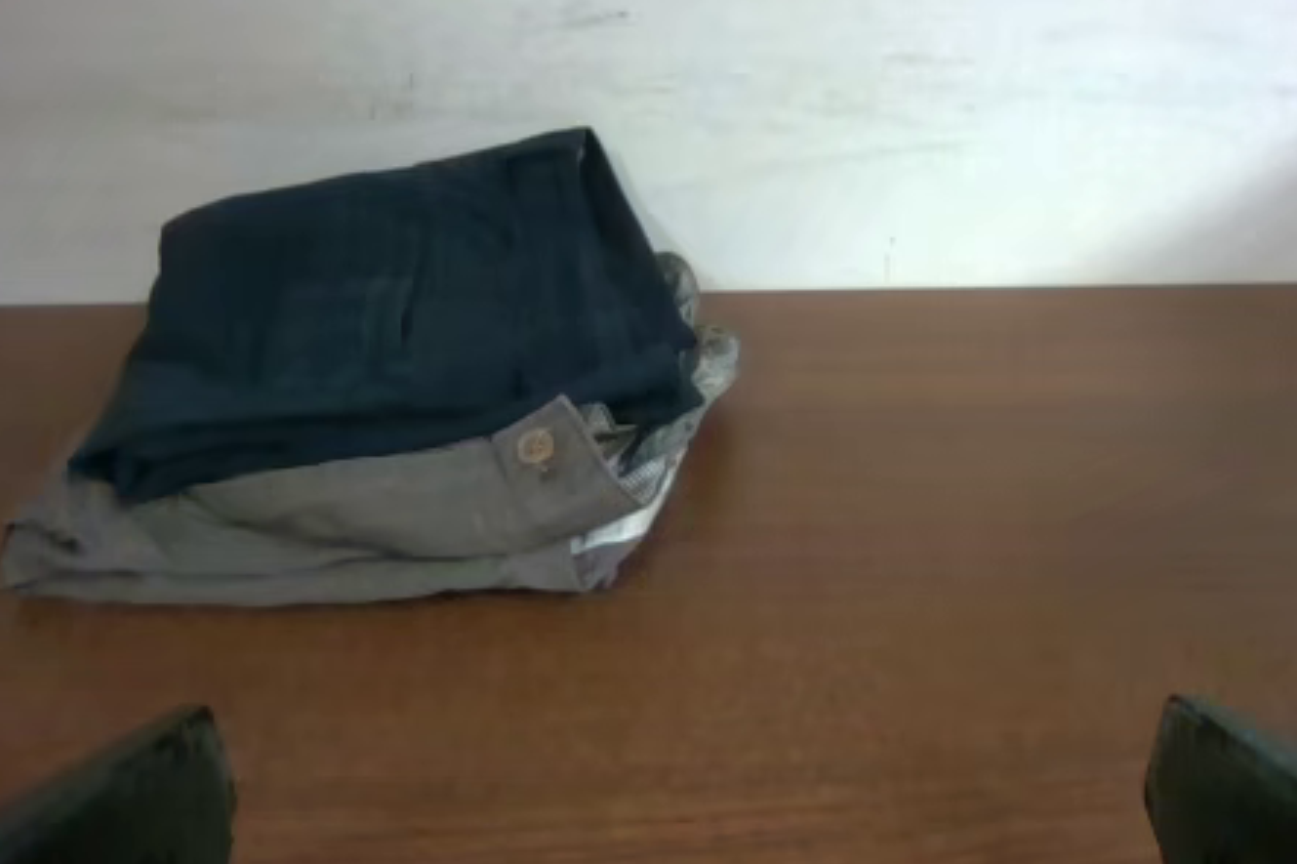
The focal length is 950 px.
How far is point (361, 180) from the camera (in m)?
0.53
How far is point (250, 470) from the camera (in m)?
0.36
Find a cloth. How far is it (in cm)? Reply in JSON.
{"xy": [385, 306], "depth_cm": 44.0}
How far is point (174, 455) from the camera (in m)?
0.36
